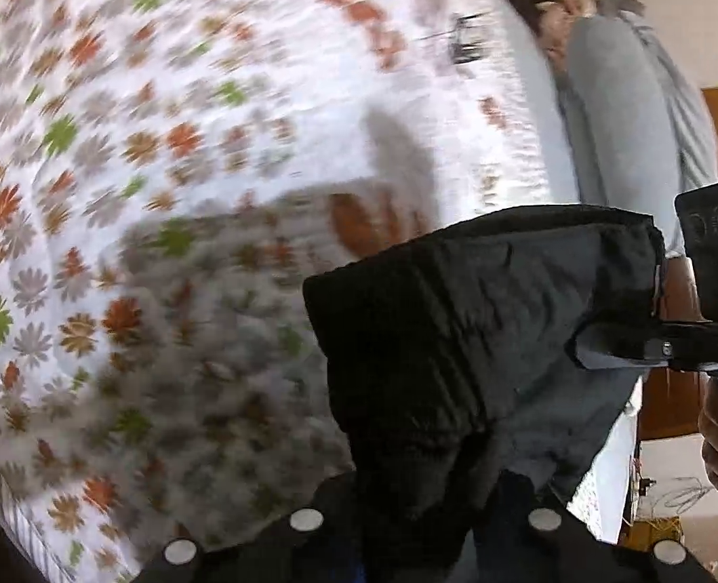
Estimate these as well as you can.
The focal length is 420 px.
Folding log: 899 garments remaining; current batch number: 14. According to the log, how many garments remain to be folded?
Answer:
The log states that 899 garments remain.
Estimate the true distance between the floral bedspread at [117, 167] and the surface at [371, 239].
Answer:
Just about 13.0 centimetres.
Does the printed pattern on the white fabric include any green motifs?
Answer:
Yes, the printed pattern includes several green motifs.
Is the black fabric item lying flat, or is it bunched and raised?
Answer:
The black fabric item is bunched and raised.
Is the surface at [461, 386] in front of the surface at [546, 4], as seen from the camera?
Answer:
yep
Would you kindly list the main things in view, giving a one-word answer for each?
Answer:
Bedspread, garment, person, gripper, shadow
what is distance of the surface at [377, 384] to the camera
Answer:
Close to 10.7 centimetres.
